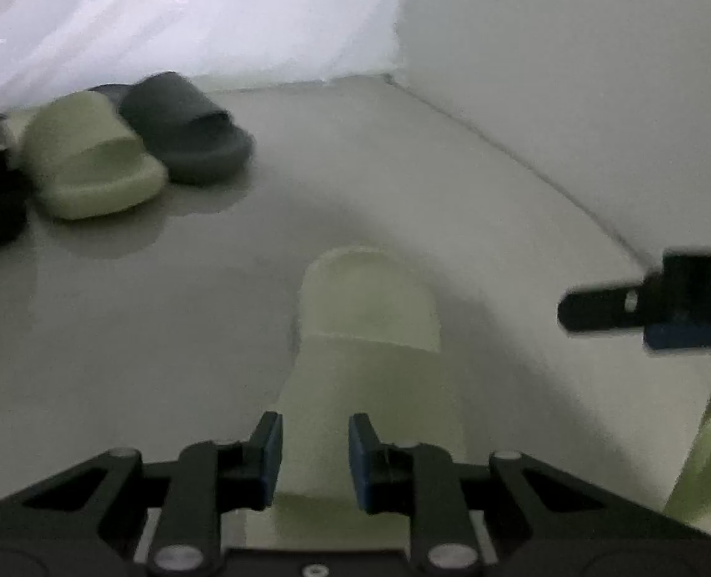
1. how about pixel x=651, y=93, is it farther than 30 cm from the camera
Yes
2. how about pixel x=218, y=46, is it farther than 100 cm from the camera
No
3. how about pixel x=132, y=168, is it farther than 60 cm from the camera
No
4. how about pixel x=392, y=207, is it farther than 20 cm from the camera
Yes
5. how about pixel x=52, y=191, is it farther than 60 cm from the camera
No
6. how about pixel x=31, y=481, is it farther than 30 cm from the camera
No
